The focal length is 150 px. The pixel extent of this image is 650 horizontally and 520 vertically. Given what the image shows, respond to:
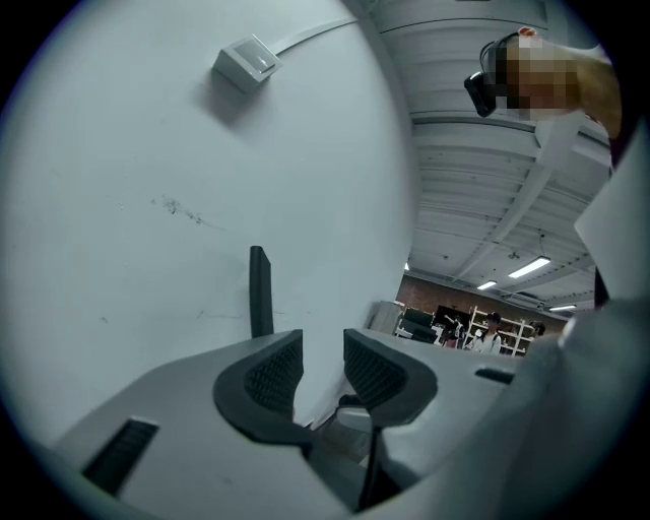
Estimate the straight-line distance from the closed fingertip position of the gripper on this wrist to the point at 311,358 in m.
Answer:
0.537

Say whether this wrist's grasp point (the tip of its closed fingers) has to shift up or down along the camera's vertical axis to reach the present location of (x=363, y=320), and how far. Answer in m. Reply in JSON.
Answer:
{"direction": "down", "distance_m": 0.333}

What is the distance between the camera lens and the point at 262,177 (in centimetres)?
25.7

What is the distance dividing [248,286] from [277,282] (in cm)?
7.3

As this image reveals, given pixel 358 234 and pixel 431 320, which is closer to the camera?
pixel 358 234

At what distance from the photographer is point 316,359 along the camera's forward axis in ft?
1.848

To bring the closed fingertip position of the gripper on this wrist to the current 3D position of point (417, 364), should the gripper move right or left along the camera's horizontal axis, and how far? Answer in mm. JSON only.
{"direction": "right", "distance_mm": 32}

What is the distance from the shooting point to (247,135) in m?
0.209

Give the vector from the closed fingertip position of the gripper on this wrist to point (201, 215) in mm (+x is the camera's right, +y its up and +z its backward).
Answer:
(-198, 120, -85)

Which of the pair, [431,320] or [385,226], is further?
[431,320]

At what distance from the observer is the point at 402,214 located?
1.160m

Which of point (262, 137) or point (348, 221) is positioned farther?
point (348, 221)

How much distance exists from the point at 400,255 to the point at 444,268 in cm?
479.8

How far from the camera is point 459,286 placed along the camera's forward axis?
4.711 metres

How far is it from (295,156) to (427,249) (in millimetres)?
4670

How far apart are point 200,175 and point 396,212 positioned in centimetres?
109.0

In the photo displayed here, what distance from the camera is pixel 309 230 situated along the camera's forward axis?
0.386 metres

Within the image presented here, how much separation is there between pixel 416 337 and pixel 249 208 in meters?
3.624

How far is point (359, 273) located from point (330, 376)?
1.977ft

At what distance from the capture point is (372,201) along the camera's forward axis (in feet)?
2.108

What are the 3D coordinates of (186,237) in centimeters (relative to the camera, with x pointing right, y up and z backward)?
(-20.8, 3.3, -18.3)

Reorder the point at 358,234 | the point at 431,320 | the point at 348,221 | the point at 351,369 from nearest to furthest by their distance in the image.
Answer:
1. the point at 351,369
2. the point at 348,221
3. the point at 358,234
4. the point at 431,320

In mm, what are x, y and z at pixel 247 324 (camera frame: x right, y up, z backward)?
(-168, -142, -296)

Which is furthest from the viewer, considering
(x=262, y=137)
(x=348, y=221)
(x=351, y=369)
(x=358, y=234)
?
(x=358, y=234)

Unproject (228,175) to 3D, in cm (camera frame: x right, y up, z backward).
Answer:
(-15.9, 13.8, -20.9)

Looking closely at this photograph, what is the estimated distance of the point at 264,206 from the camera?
0.277 metres

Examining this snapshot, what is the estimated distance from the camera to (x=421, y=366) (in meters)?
0.051
